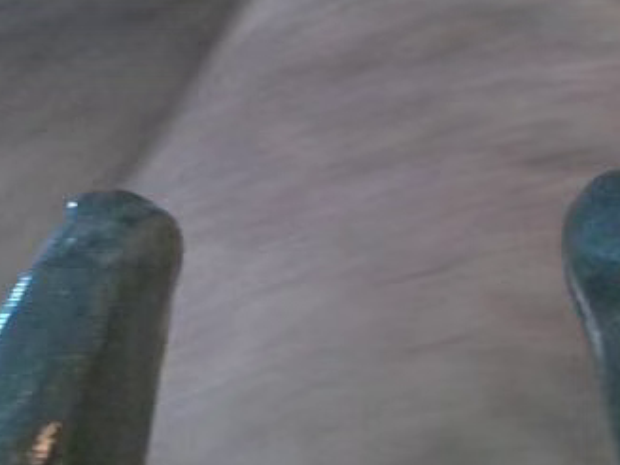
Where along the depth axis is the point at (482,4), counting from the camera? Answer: ~358 mm
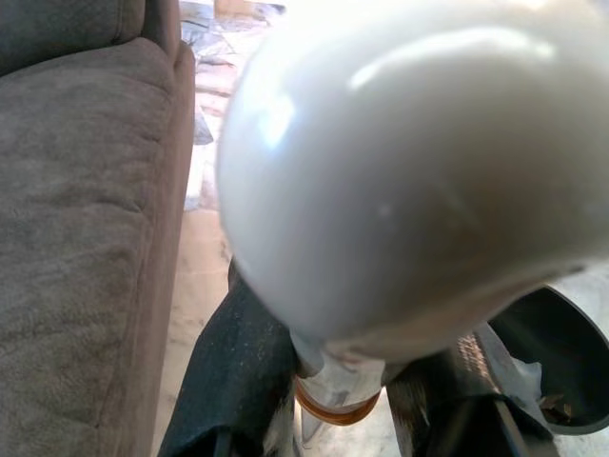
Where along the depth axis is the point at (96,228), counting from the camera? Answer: ~322 mm
